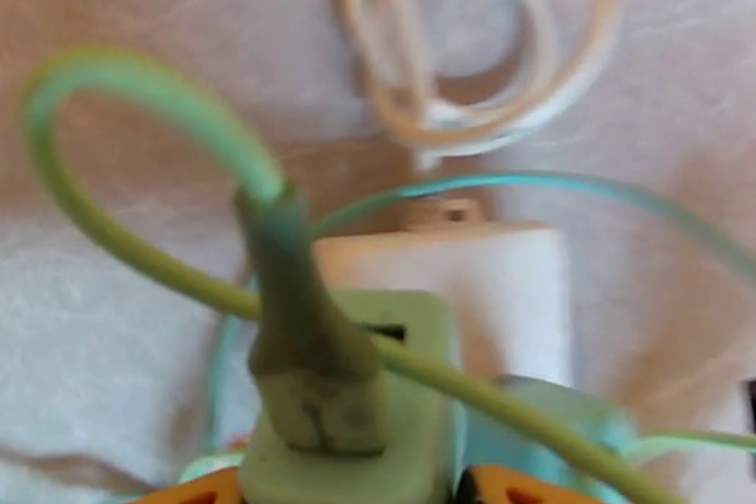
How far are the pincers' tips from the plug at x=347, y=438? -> 31 mm
